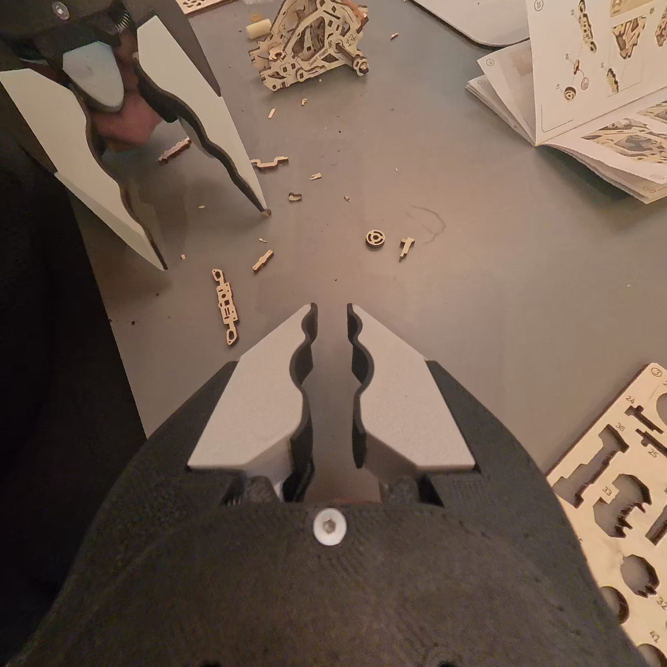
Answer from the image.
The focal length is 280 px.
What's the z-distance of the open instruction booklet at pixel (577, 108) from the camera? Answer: 21.5 centimetres
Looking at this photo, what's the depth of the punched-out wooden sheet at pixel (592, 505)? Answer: 13.0 centimetres
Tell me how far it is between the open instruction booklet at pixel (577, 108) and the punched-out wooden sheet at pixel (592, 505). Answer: 27.5 centimetres
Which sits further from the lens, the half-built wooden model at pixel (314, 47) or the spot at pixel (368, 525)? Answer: the half-built wooden model at pixel (314, 47)
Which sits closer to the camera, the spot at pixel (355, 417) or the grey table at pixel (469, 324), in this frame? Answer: the spot at pixel (355, 417)
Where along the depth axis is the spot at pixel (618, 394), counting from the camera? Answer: 14.9 centimetres
